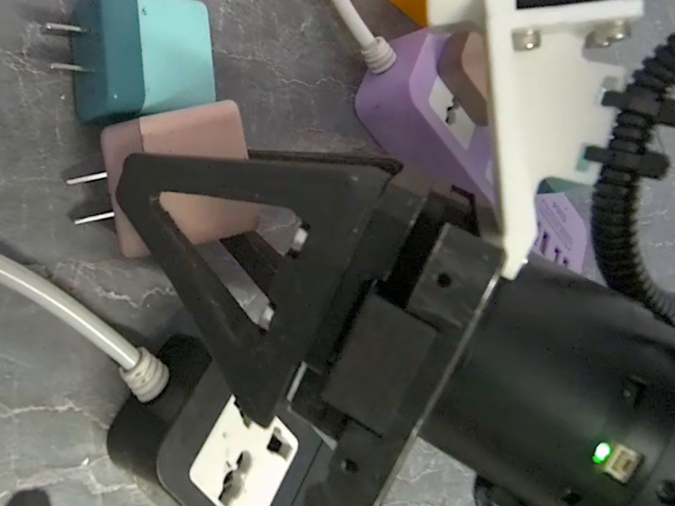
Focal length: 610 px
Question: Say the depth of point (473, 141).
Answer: 32.1 centimeters

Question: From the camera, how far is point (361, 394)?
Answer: 14.8 centimeters

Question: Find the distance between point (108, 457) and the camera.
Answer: 20.4 centimeters

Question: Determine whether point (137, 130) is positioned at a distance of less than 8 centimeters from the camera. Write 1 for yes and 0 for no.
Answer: 0

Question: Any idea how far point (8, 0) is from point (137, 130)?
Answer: 6.3 centimeters

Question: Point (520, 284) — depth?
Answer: 17.3 centimeters

